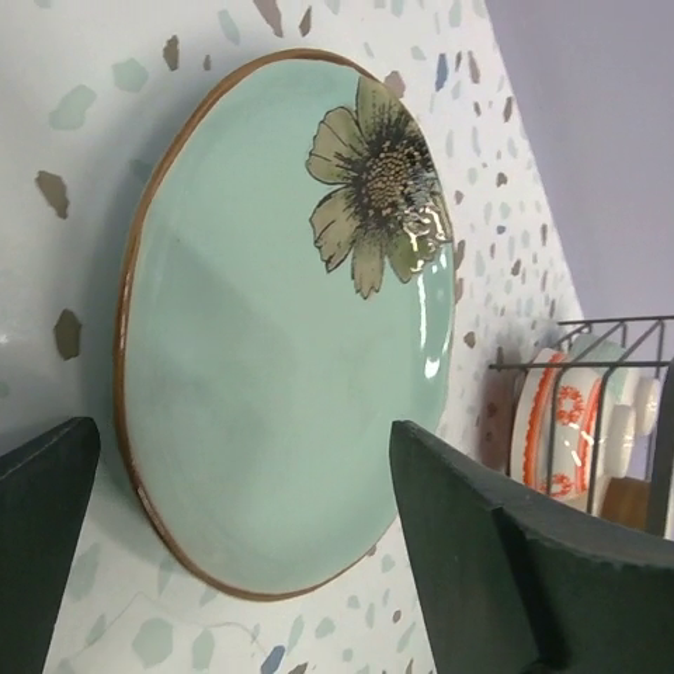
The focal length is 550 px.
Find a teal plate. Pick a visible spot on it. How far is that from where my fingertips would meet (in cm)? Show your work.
Where the fingertips would meet: at (242, 432), depth ~ 14.8 cm
Teal plate: at (287, 308), depth ~ 21.7 cm
Forward = object depth - fingertip depth = 21.7 - 14.8 = 6.9 cm
Right of the fingertips ~ 1.4 cm
Down from the fingertips ~ -3.8 cm
Total distance = sqrt(forward**2 + right**2 + down**2) = sqrt(6.9**2 + 1.4**2 + (-3.8)**2) = 8.0 cm
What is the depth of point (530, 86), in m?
0.387
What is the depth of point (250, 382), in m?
0.207
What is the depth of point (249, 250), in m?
0.198
